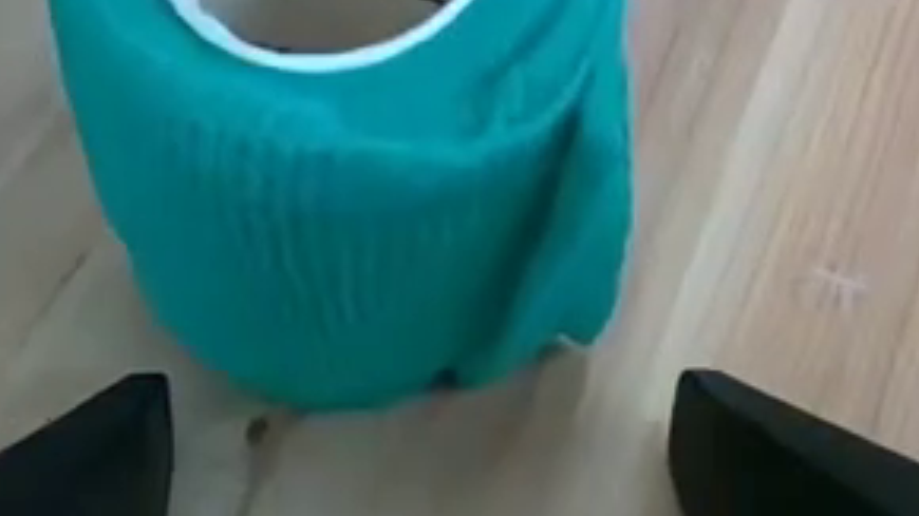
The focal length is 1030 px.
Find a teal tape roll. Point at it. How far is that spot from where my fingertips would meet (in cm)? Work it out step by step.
Where the fingertips would meet: pixel (431, 421), depth: about 11.0 cm
Teal tape roll: pixel (347, 74), depth: about 7.2 cm
Ahead = object depth - fingertip depth = 7.2 - 11.0 = -3.8 cm
Right of the fingertips: about -0.9 cm
Down from the fingertips: about -3.1 cm
Straight-line distance = sqrt(ahead^2 + right^2 + down^2) = sqrt((-3.8)^2 + (-0.9)^2 + (-3.1)^2) = 5.0 cm
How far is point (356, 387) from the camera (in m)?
0.104
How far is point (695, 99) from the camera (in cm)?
13.9
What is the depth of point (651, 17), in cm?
14.7
